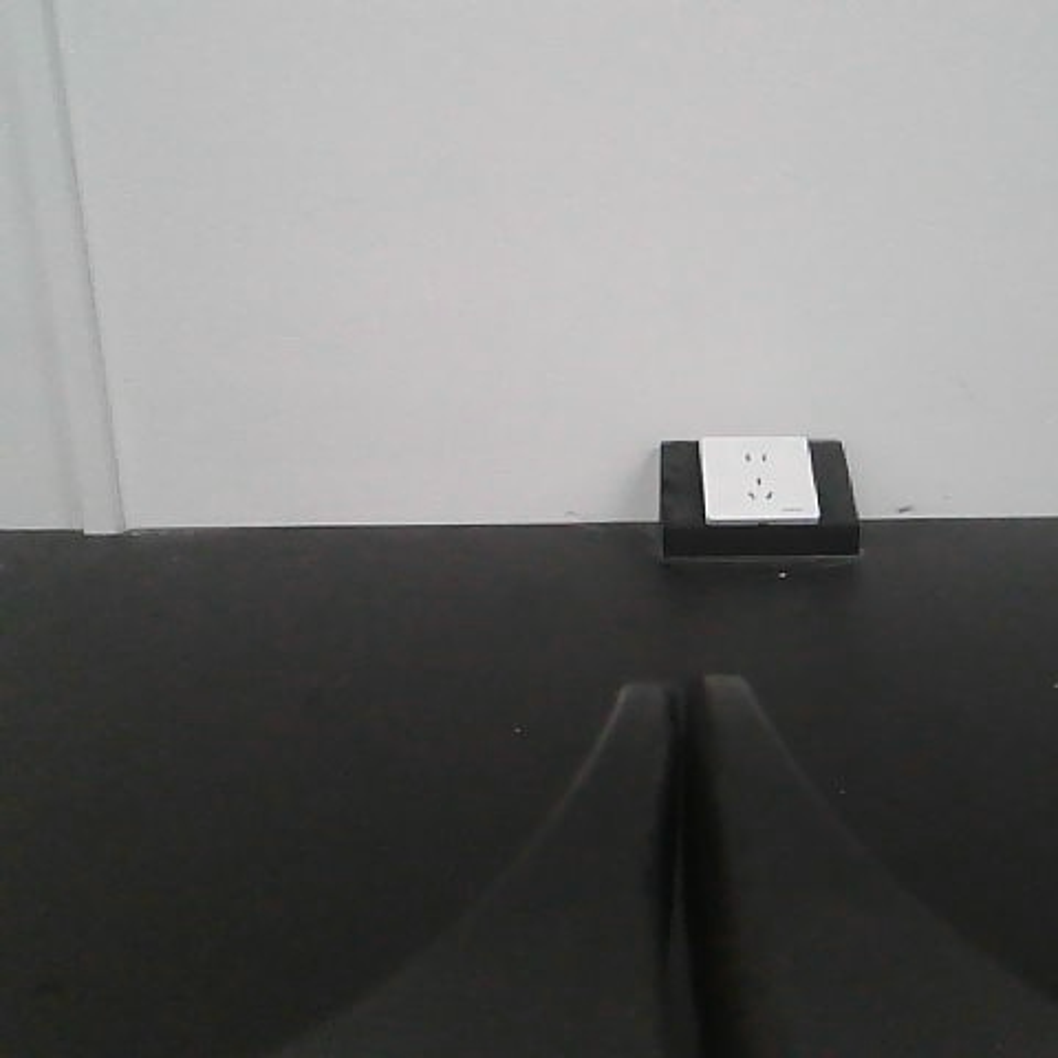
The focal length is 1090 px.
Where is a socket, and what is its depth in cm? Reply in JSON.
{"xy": [757, 479], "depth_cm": 82.4}
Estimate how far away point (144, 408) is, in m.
0.835
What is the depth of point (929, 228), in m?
0.830
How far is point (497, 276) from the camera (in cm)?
82.5
